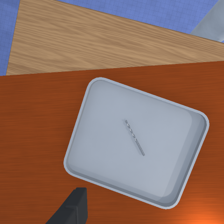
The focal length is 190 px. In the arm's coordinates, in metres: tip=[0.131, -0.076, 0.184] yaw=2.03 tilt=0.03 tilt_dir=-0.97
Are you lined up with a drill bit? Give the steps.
Drill bit: pixel (135, 139)
Going straight down, the gripper lands at: (146, 138)
Gap right in the image ≈ -0.017 m
Gap up in the image ≈ 0.000 m
Image right, in the arm's axes = (cos(yaw), sin(yaw)) = (cos(2.03), sin(2.03)) = (-0.443, 0.896)
Image up, in the arm's axes = (-sin(yaw), cos(yaw)) = (-0.896, -0.443)
Move = gap right × image right + gap up × image up = -0.017 × (-0.443, 0.896) + 0.000 × (-0.896, -0.443) = (0.008, -0.015) m
New position = tip + move = (0.131, -0.076) + (0.008, -0.015) = (0.139, -0.091) m
Length of the move = √(0.008² + (-0.015)²) = 0.017 m
Lined up (within 0.02 m)? 0.017 < 0.02, so yes
